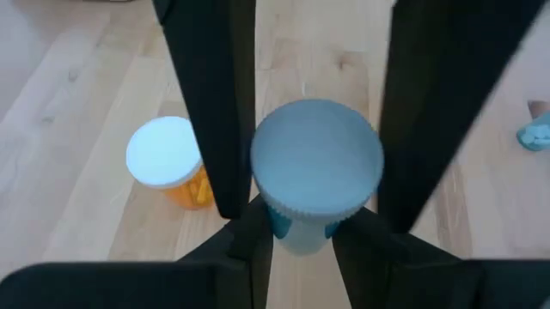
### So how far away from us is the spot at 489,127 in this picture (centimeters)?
about 23.8 cm

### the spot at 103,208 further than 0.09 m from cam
yes

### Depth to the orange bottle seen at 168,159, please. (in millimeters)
about 157 mm

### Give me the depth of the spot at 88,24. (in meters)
about 0.303 m

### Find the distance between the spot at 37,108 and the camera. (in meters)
about 0.254 m

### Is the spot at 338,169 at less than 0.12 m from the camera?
yes

